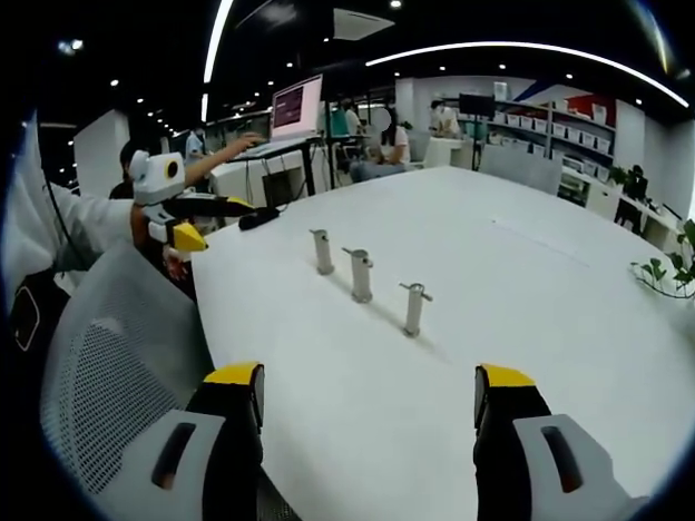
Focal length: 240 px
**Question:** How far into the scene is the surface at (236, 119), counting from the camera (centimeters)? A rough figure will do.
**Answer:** 448 cm.

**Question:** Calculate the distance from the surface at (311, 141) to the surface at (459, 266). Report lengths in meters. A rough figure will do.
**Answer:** 0.63 m.

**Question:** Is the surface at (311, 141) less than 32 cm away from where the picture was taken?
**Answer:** No.

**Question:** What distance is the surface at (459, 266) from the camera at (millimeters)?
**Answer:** 336 mm.

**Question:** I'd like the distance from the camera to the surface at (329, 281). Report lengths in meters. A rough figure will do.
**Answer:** 0.33 m.

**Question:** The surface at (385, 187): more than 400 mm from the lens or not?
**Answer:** Yes.

